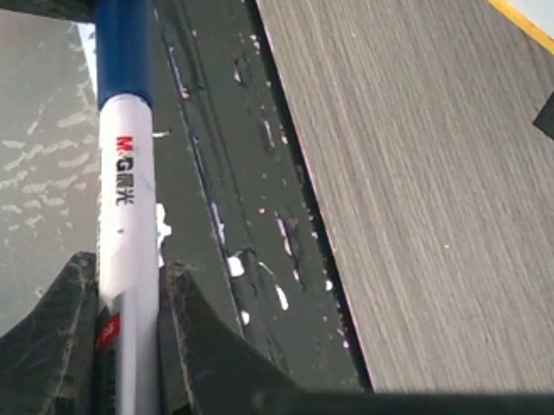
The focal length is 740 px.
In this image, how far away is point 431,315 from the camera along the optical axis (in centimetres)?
36.9

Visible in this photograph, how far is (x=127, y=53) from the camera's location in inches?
5.56

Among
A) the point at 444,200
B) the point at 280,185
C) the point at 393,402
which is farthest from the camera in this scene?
the point at 280,185

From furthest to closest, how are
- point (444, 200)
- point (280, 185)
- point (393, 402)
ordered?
point (280, 185), point (444, 200), point (393, 402)

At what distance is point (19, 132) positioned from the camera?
518 mm

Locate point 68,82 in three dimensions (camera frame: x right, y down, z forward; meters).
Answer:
(-0.144, -0.087, 0.490)

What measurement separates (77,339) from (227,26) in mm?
350

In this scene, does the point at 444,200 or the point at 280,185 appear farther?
the point at 280,185

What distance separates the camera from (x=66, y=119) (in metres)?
0.49

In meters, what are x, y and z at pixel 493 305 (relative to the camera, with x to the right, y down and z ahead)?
(0.095, 0.044, 0.354)

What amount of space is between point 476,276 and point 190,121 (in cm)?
18.3

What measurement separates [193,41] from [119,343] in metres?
0.35

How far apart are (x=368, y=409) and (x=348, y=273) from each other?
35.7cm

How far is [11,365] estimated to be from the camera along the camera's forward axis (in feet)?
0.28

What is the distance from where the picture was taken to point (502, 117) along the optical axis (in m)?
0.35

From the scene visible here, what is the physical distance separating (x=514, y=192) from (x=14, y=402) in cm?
30.5

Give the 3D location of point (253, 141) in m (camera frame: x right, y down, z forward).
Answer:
(-0.015, -0.037, 0.417)

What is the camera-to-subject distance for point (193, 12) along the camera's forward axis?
43.5 cm

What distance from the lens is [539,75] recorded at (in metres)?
0.34

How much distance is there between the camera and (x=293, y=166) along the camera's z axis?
1.329 ft

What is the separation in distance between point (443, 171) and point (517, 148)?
34 millimetres

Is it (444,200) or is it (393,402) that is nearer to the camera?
(393,402)
